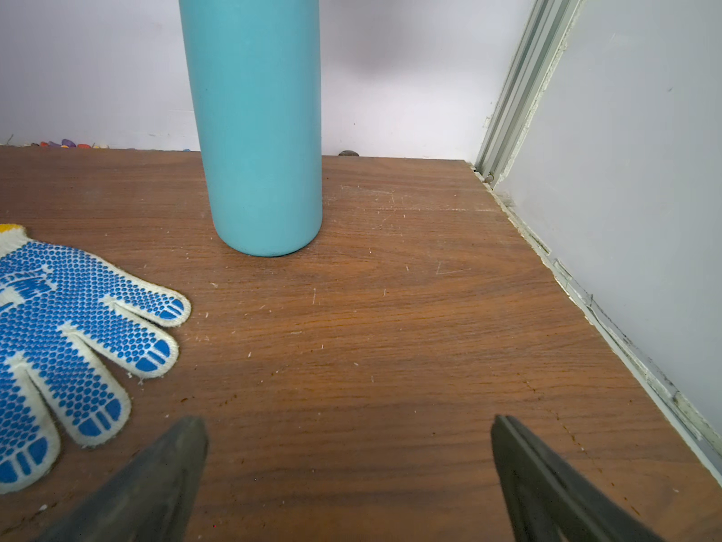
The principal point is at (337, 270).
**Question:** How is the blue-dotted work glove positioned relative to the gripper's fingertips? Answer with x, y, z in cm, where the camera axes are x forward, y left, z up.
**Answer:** (9.3, 20.2, 0.9)

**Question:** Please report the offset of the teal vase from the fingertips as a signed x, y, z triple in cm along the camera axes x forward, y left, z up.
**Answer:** (11.0, 5.6, 12.9)

